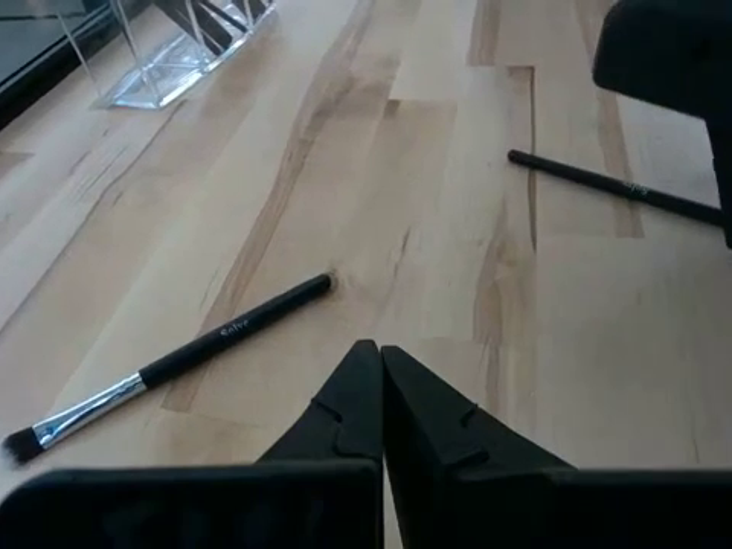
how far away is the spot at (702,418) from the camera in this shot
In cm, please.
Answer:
16.1 cm from the camera.
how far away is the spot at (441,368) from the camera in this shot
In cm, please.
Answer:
18.0 cm from the camera.
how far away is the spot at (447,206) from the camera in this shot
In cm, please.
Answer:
23.9 cm from the camera.
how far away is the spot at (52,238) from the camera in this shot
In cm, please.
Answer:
25.0 cm from the camera.
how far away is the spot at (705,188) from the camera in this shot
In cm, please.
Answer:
23.1 cm from the camera.
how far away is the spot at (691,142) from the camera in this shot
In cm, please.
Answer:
25.5 cm from the camera.
